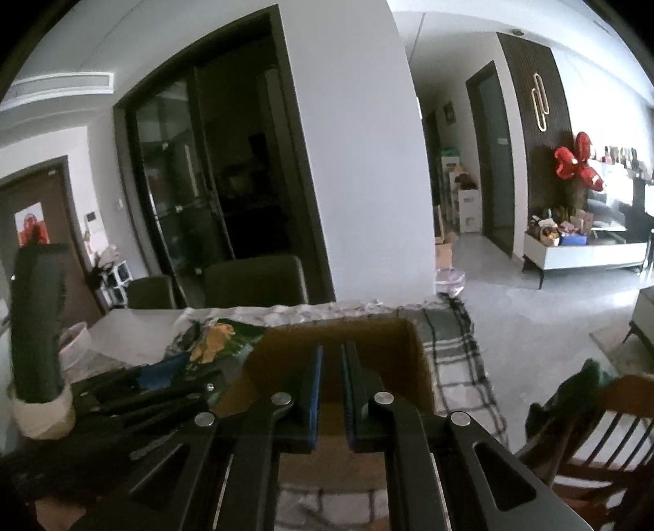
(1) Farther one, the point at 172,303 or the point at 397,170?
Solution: point at 397,170
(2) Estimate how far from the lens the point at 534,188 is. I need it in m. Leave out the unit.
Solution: 1.57
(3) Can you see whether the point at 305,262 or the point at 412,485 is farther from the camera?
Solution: point at 305,262
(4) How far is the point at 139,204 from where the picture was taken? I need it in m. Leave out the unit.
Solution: 1.55
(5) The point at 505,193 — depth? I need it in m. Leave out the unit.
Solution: 2.16
